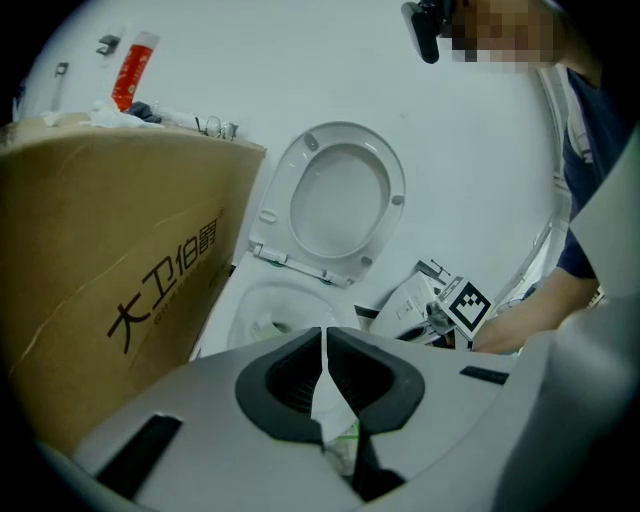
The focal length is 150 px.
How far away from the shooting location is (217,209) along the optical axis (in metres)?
0.325

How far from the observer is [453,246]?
2.544 feet

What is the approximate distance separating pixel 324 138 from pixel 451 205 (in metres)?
0.768

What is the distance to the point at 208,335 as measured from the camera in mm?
195

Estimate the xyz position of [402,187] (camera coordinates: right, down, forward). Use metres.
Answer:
(0.224, -0.187, 0.364)

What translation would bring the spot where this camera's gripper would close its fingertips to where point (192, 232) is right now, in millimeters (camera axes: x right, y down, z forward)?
(-269, -100, 141)

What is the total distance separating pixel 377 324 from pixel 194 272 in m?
1.007

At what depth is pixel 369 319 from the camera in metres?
1.031

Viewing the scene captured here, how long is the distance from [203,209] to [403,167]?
70.8 cm

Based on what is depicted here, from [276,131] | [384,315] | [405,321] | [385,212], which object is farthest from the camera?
[384,315]

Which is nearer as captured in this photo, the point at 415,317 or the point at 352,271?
the point at 352,271

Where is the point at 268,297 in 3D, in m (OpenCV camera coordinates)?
(-0.156, 0.126, 0.427)

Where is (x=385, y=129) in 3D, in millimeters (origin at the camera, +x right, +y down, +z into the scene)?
(248, -486, 455)

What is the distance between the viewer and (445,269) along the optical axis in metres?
0.871

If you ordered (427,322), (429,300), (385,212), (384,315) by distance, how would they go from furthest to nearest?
(384,315) > (429,300) > (385,212) > (427,322)

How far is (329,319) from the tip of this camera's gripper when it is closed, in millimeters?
369

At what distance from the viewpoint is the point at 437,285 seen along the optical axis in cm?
73.4

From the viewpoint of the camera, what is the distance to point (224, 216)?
1.273ft

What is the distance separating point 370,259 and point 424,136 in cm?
59.3

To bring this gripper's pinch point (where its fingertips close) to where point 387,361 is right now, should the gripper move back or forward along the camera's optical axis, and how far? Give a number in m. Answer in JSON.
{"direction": "back", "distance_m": 0.054}

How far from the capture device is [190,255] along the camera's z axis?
10.59 inches

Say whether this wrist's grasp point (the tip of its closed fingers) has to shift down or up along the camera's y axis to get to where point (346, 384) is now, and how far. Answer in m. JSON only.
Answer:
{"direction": "down", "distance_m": 0.027}

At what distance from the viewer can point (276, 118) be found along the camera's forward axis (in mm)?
411

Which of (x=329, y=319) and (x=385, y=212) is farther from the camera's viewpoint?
(x=329, y=319)

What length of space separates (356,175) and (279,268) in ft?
1.069

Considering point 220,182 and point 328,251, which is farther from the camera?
point 328,251

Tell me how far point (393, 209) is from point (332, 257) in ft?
0.718
